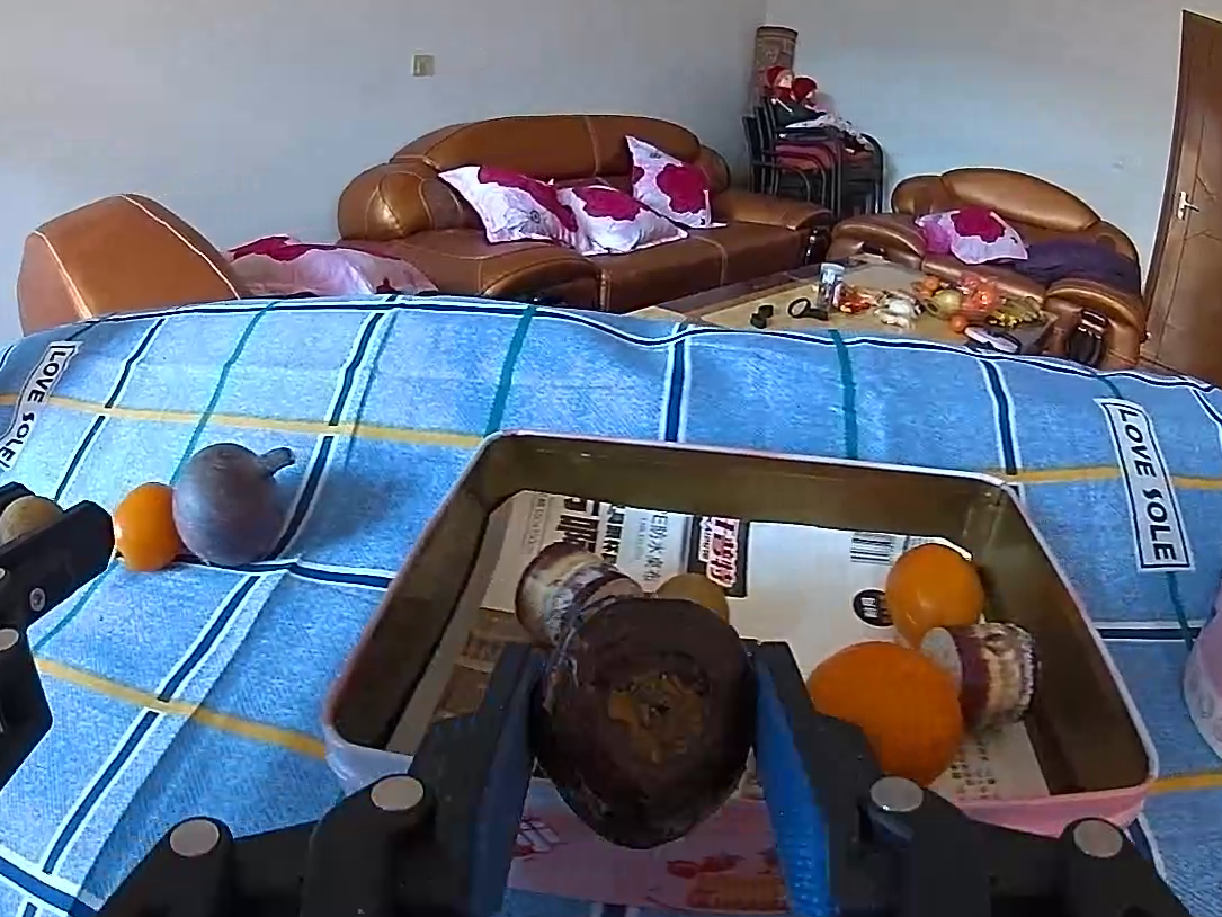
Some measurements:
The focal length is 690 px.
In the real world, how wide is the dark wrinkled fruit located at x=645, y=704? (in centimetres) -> 3.4
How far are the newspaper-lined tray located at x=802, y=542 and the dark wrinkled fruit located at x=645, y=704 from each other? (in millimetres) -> 173
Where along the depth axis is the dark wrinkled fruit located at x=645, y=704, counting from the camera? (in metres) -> 0.102
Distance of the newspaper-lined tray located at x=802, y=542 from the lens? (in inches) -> 10.4
